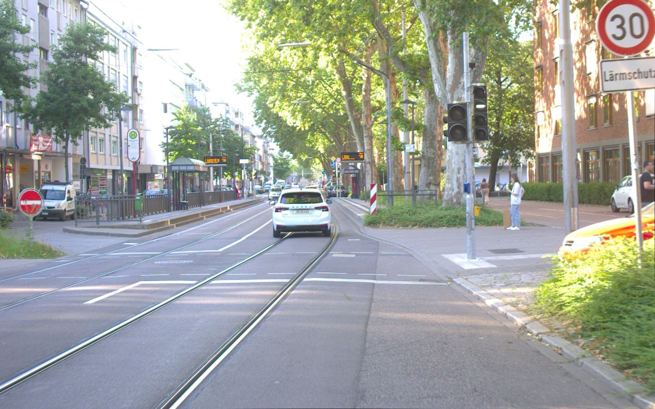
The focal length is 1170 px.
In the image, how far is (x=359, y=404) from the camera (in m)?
8.31

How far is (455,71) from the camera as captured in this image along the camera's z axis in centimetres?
3917

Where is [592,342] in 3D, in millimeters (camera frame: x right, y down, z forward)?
(2547, 1346, 11159)

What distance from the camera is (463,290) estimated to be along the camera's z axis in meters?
17.6

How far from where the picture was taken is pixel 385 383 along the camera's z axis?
9079 millimetres

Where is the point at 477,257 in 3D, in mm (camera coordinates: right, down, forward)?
(3031, 1122, 23229)

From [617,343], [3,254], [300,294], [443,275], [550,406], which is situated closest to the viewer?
[550,406]

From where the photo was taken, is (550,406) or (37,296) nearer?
(550,406)

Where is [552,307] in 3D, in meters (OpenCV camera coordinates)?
(2.46, 1.15, 12.65)

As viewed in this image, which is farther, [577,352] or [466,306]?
[466,306]

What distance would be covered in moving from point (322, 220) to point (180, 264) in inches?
441

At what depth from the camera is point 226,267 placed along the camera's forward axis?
21513mm

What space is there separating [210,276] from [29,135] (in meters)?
50.4

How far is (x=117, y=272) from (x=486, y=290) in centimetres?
728

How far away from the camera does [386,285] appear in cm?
1794

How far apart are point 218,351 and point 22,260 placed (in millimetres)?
15856

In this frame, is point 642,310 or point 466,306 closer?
point 642,310

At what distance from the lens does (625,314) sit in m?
10.4

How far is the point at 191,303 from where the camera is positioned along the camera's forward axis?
50.4 feet

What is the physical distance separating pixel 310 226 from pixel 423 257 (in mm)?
9110

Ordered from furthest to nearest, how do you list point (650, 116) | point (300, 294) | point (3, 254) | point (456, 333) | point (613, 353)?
point (650, 116)
point (3, 254)
point (300, 294)
point (456, 333)
point (613, 353)

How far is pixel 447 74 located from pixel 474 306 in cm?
2474

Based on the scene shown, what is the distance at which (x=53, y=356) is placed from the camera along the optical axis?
34.9 feet
